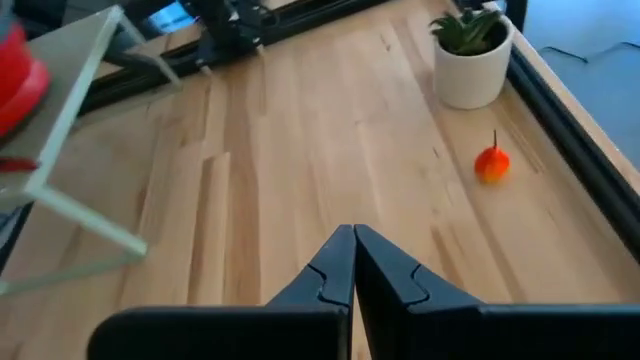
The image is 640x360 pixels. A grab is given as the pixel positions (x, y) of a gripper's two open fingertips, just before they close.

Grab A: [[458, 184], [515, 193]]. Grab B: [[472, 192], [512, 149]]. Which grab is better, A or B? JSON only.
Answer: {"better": "B", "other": "misses"}

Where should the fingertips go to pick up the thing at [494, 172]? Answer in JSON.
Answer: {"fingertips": [[463, 165], [519, 174]]}

